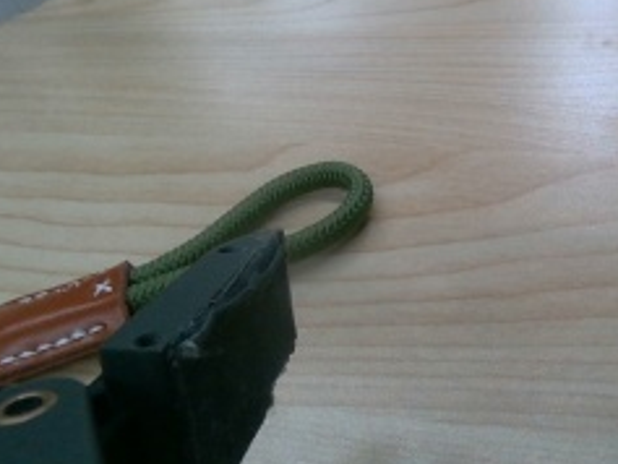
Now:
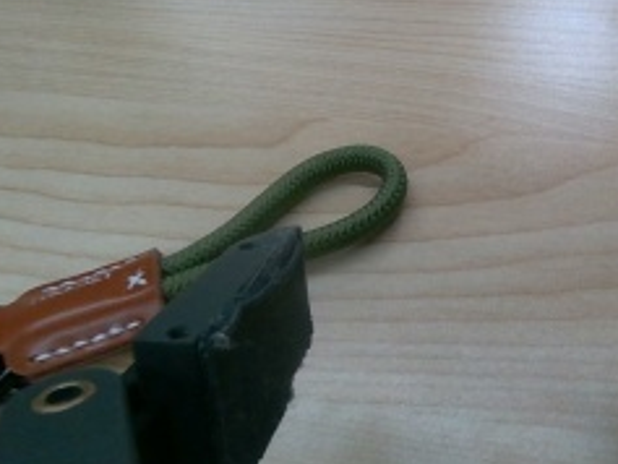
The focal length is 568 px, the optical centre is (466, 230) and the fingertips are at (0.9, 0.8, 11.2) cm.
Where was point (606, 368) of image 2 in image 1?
[569, 368]
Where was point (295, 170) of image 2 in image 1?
[266, 187]
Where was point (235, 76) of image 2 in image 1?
[224, 110]
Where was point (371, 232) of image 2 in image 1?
[334, 243]
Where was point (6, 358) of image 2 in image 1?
out of view
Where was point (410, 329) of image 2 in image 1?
[368, 333]
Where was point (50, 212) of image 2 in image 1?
[40, 235]
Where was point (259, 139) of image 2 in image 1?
[240, 164]
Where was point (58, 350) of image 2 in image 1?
[23, 353]
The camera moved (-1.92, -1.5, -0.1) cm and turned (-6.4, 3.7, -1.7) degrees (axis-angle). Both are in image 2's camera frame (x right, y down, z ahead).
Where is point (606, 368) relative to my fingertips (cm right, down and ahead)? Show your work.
In image 1: (569, 368)
Lens distortion: small
With the camera's turn undone = (569, 368) rotated by (6.4, -3.7, 1.7) degrees = (527, 304)
Shift in x = 527 - 606 = -79 px
Pixels from centre = 527 - 466 = 61 px
Depth = (focal length × move right - pixels from centre × move ahead) / shift = (568 × (-1.92) - 61 × (-0.1)) / (-79) = (-1090.56 - (-6.1)) / (-79) = -1084.46 / (-79) = 13.7 cm
Right of the camera = (x - centre x) × depth / focal length = (606 - 466) × 13.7 / 568 = 3.4 cm
Down from the camera = (y - centre y) × depth / focal length = (368 - 230) × 13.7 / 568 = 3.3 cm
From the fingertips = (right, down, depth) - fingertips = (3.4, 3.3, 13.7) - (0.9, 0.8, 11.2) = (2.5, 2.5, 2.5) cm
Between the fingers? no
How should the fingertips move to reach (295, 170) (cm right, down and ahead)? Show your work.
In image 1: (266, 187)
Lens distortion: small
With the camera's turn undone = (266, 187) rotated by (6.4, -3.7, 1.7) degrees = (223, 114)
Shift in x = 223 - 295 = -72 px
Pixels from centre = 223 - 466 = -243 px
Depth = (focal length × move right - pixels from centre × move ahead) / shift = (568 × (-1.92) - (-243) × (-0.1)) / (-72) = (-1090.56 - 24.3) / (-72) = -1114.86 / (-72) = 15.5 cm
Right of the camera = (x - centre x) × depth / focal length = (295 - 466) × 15.5 / 568 = -4.7 cm
Down from the camera = (y - centre y) × depth / focal length = (170 - 230) × 15.5 / 568 = -1.6 cm
From the fingertips = (right, down, depth) - fingertips = (-4.7, -1.6, 15.5) - (0.9, 0.8, 11.2) = (-5.6, -2.4, 4.3) cm
Between the fingers? no
